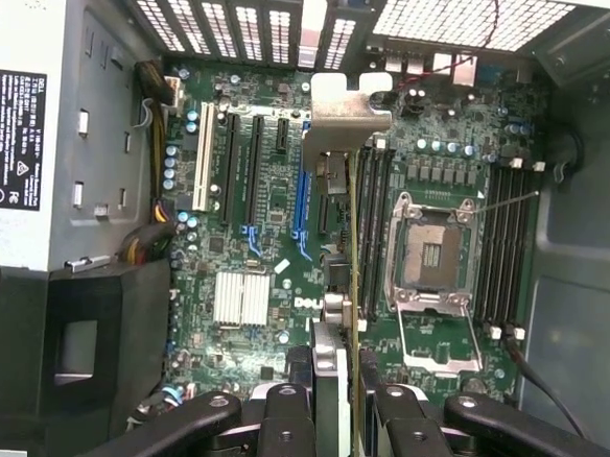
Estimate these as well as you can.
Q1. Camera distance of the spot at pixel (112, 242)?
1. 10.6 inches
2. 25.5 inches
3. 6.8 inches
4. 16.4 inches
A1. 1.

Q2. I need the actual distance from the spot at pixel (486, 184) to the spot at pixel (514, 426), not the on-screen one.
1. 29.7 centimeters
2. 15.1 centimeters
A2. 1.

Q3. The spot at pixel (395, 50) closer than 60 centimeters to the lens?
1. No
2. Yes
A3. 2.

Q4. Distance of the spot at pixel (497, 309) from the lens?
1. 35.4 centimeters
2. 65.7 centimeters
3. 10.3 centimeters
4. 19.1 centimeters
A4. 1.

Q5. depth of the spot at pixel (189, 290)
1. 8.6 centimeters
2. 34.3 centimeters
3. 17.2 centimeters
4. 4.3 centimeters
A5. 2.

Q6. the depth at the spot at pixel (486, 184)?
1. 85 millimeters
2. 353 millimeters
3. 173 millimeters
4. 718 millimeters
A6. 2.

